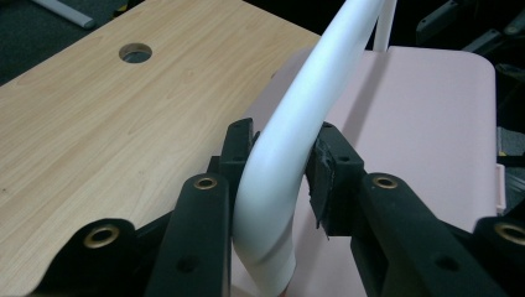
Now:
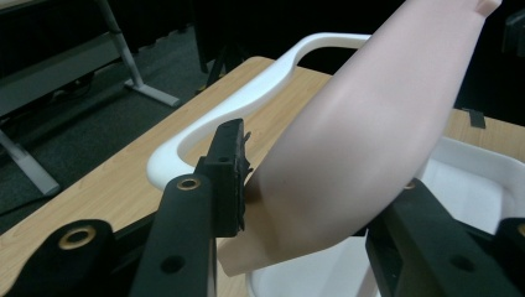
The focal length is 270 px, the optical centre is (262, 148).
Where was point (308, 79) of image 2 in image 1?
[248, 16]
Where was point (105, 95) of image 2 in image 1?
out of view
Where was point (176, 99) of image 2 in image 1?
[88, 19]
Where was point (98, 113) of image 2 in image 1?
out of view
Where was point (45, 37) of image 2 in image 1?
out of view
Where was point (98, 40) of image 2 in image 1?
out of view
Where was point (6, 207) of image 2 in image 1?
out of view
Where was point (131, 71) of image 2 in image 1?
out of view
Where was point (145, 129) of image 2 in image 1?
[48, 53]
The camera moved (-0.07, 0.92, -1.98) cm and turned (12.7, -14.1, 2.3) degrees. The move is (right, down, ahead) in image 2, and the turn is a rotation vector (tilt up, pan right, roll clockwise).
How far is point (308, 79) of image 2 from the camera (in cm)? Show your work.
In image 1: (248, 16)
Lens distortion: small
Without the rotation = (248, 16) rotated by (-12.7, 14.1, -2.3) degrees = (310, 82)
Shift in y = 82 - 79 = 3 px, too small to triangulate
Depth by eye ~ 58.3 cm
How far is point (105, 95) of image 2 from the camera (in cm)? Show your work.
In image 1: out of view, so can't triangulate
Depth by eye ~ 179.2 cm
